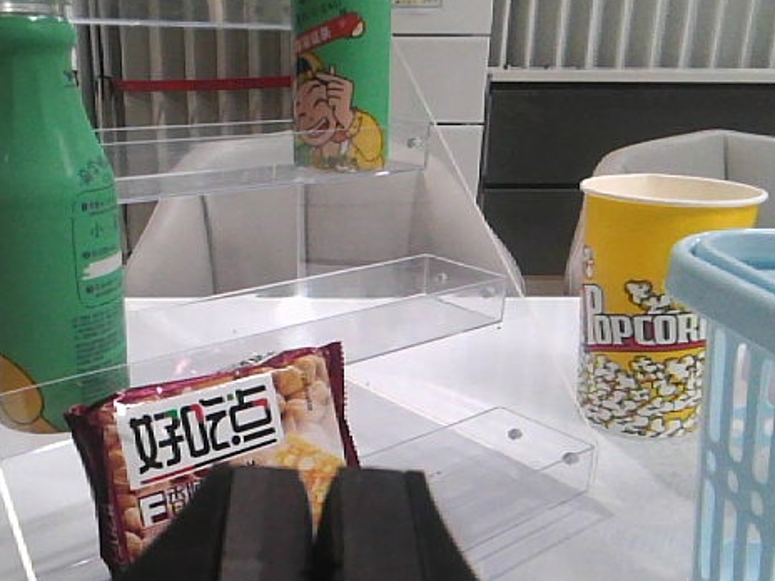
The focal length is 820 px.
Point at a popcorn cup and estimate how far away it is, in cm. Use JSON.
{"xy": [650, 303], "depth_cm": 56.3}
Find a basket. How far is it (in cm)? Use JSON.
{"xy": [769, 396], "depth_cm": 32.5}
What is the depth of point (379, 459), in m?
0.579
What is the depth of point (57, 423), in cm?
37.4
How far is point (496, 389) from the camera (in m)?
0.696
